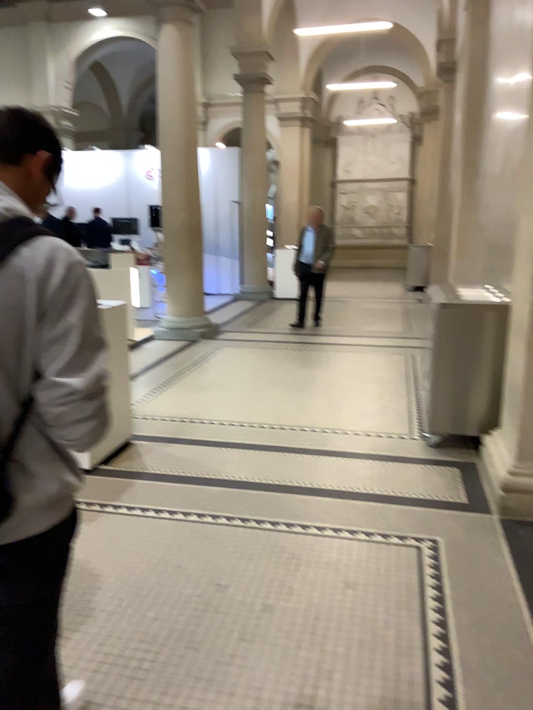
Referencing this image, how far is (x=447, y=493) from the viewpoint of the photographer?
3400 mm

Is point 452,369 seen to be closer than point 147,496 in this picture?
No

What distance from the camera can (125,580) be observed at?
257 cm

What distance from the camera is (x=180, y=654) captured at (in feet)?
6.98

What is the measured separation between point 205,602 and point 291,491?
1127 millimetres

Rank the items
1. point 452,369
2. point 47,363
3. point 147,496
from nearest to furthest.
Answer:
point 47,363 < point 147,496 < point 452,369

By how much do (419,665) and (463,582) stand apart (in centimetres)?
57

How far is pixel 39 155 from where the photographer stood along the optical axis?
3.96 feet

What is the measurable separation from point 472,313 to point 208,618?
2496mm

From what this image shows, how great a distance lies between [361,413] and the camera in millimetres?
4801

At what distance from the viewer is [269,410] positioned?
4.88 meters

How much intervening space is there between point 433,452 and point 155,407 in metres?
2.27

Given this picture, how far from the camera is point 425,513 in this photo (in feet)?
10.4

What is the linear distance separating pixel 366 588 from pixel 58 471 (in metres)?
1.76

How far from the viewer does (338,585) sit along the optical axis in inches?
99.5

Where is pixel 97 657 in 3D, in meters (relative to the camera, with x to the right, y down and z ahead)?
(-0.61, 1.09, 2.12)

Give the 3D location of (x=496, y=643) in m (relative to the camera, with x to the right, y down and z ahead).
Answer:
(0.85, 1.07, 2.18)

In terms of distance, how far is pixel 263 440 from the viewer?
425cm

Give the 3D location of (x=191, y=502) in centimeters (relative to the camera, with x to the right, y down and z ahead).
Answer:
(-42, 83, 330)

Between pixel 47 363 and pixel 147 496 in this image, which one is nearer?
pixel 47 363

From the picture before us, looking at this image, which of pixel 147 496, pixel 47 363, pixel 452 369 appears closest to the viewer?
pixel 47 363

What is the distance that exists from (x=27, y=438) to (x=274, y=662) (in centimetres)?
144
